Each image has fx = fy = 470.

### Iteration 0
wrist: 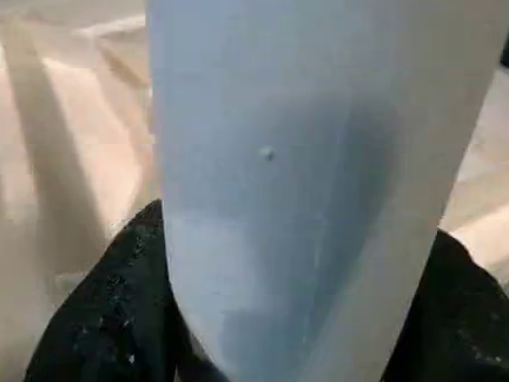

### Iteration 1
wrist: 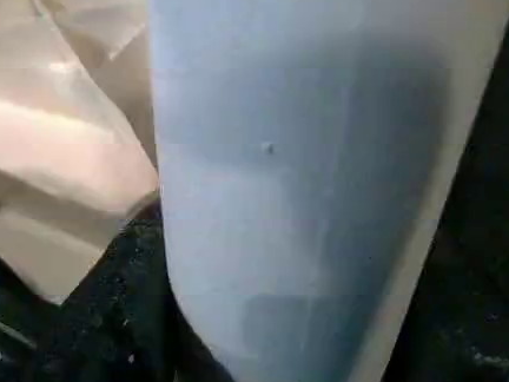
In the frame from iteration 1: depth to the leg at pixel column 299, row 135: 4.8 cm.
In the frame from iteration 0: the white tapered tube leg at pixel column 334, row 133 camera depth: 4.8 cm.
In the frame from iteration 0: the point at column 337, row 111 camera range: 4.6 cm.
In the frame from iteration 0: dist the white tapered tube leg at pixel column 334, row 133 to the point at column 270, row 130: 0.6 cm.
